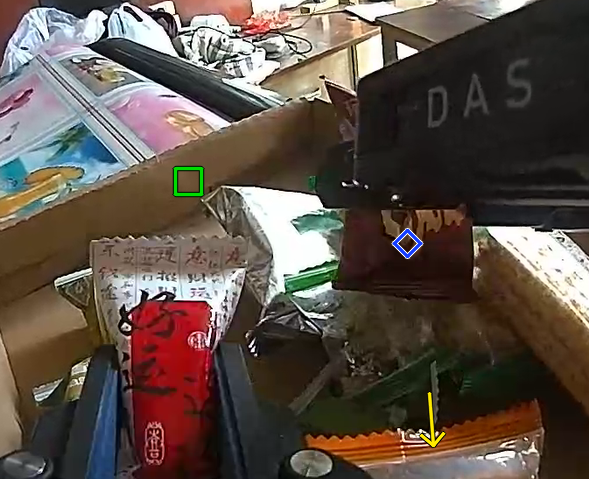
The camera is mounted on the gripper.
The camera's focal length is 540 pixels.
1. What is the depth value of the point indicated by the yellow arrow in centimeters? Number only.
10.8
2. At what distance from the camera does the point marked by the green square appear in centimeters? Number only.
26.4
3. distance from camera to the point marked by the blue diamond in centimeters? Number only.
14.8
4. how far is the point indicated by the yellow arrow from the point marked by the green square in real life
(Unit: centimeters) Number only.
19.1
